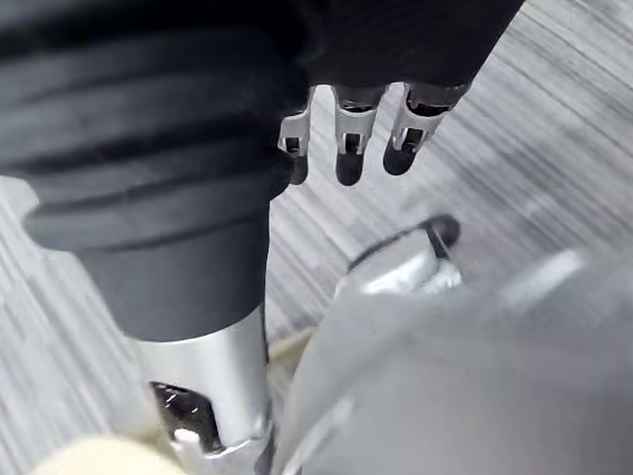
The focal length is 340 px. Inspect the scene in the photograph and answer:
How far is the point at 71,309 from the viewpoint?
2.714 feet

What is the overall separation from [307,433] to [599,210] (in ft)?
1.764

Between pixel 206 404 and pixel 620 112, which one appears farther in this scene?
pixel 620 112

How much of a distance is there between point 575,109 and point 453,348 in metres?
0.511

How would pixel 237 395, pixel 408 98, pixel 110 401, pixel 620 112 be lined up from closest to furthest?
pixel 237 395 → pixel 408 98 → pixel 620 112 → pixel 110 401

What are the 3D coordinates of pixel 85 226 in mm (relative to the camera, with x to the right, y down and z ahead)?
(-32, -1, 44)

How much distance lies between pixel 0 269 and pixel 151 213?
1324mm

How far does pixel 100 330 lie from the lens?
0.783 meters

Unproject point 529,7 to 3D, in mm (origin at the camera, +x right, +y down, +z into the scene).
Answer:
(327, -354, 552)

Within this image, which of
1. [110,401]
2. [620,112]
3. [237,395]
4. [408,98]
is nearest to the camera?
[237,395]

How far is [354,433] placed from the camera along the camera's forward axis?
14.7 cm

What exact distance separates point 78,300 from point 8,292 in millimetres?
329

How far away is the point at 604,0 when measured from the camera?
0.521 meters

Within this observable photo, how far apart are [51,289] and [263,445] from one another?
3.504ft

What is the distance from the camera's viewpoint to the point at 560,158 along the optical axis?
1.693 ft

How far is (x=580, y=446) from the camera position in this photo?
0.434 ft

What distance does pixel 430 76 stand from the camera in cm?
7.6

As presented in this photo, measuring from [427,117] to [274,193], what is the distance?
10.9cm

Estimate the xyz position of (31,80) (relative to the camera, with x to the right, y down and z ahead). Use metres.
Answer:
(-0.032, -0.018, 0.036)

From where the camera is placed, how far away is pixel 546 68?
0.535 m

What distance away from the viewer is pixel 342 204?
0.612 m

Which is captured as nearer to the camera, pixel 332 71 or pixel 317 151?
pixel 332 71

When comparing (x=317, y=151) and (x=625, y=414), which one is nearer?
(x=625, y=414)
